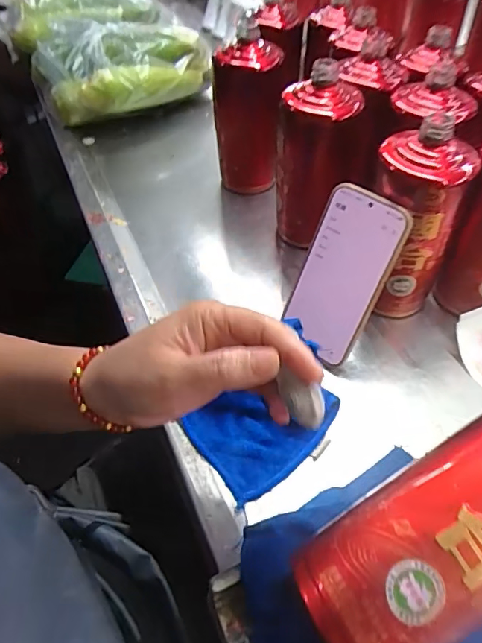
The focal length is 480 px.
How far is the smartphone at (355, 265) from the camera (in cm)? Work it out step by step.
Edges: (394, 203), (321, 359)
True size across the line of sight ≈ 15.8 cm
Apparent size = √((394 - 321)² + (359 - 203)²) = 172 px
Distance from the camera = focal length · true size / apparent size = 480 · 15.8 / 172 = 44.1 cm
